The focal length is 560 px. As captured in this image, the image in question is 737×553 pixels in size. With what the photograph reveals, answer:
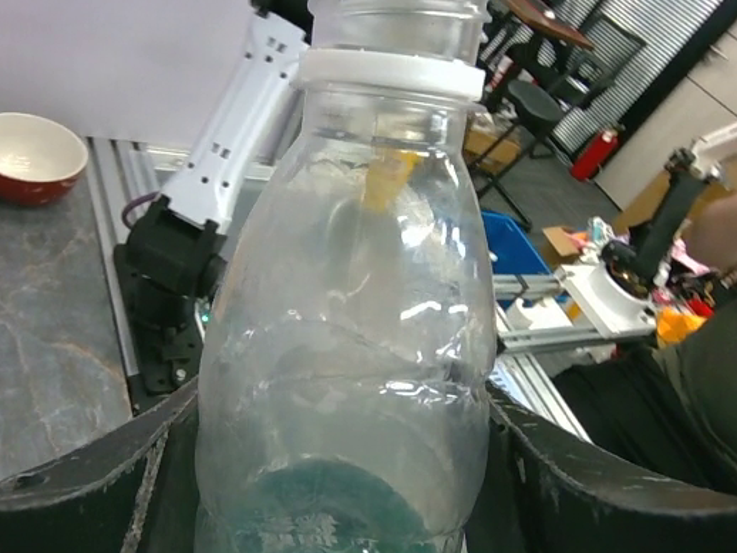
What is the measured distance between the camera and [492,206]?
3.050 m

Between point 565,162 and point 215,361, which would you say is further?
point 565,162

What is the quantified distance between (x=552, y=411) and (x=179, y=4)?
725 millimetres

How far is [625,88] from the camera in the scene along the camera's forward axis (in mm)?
3910

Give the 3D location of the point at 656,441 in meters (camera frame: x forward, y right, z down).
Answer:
(0.961, 0.496, 0.285)

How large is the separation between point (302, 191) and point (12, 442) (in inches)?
18.61

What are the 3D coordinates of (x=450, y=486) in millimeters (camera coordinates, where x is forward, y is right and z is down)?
(91, 13, 35)

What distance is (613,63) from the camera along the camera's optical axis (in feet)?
12.343

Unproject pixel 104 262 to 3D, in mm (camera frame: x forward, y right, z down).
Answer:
(612, -296, -16)

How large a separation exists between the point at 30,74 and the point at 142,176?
0.170 m

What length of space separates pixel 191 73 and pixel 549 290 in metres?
0.679

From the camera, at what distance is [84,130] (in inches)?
28.85

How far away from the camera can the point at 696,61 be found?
11.827ft

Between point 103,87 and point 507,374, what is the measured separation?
66.9cm

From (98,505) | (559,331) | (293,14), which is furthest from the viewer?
(559,331)

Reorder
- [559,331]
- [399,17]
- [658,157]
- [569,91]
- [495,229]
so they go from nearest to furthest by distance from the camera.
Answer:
[399,17] → [559,331] → [495,229] → [569,91] → [658,157]

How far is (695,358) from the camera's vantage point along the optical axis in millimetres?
962

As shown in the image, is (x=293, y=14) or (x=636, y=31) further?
(x=636, y=31)

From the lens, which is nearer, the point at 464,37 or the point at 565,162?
the point at 464,37

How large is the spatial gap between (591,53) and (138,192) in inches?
141.31

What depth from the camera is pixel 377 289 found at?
8.6cm

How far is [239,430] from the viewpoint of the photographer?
3.52 inches

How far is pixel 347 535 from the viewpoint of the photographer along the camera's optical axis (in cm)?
8.6
